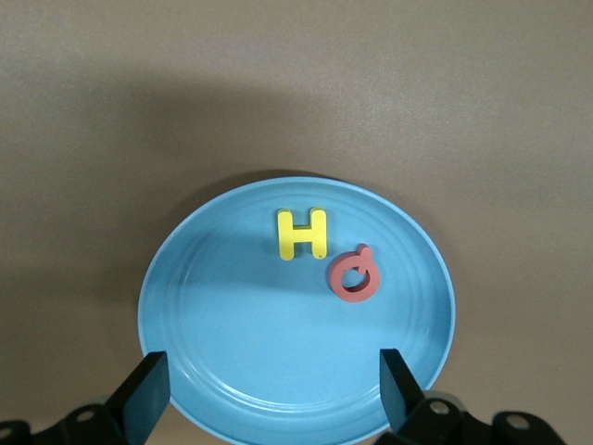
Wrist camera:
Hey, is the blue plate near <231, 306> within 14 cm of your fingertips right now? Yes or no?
yes
